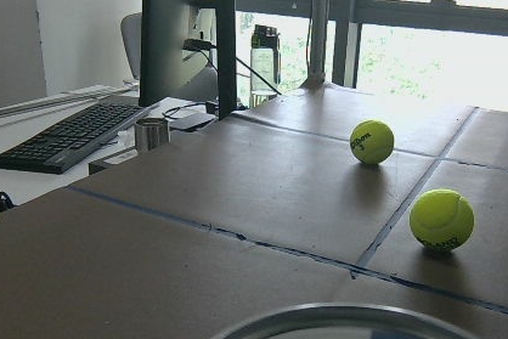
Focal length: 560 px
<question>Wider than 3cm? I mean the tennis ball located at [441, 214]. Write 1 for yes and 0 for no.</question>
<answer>1</answer>
